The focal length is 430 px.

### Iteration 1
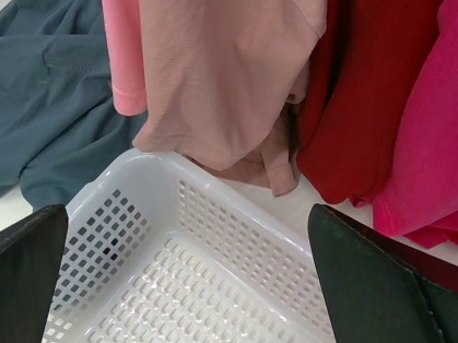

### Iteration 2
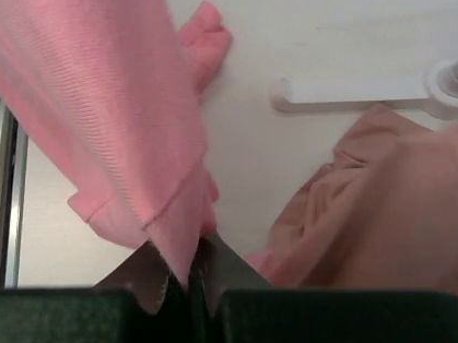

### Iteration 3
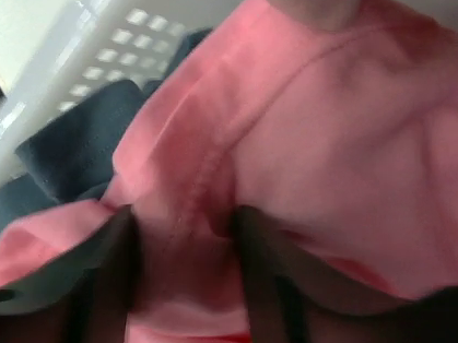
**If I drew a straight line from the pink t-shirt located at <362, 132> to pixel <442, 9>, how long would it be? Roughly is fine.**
Approximately 133mm.

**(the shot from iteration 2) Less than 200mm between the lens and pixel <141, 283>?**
Yes

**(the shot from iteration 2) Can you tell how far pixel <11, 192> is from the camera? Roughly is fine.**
Approximately 438mm.

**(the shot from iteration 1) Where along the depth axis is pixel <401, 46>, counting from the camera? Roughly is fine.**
I'd say 230mm.

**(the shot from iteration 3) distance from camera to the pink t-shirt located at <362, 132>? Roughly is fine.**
Estimated at 120mm.

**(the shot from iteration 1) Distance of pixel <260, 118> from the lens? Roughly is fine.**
Pixel <260, 118> sits about 340mm away.

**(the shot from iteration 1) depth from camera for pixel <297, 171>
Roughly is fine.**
Looks like 444mm.

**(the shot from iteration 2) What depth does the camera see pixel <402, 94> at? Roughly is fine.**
454mm or so.

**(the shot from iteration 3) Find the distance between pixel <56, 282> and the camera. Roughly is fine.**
I'd estimate 79mm.

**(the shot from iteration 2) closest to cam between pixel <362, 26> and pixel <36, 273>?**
Closer: pixel <36, 273>

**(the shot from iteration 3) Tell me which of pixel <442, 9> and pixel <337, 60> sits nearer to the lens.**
Looks like pixel <337, 60>.

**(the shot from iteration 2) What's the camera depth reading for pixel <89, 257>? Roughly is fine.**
410mm from the camera.

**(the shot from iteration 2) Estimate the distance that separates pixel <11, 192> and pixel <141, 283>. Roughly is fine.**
It comes to 417mm.

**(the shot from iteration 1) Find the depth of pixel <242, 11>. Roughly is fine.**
About 283mm.

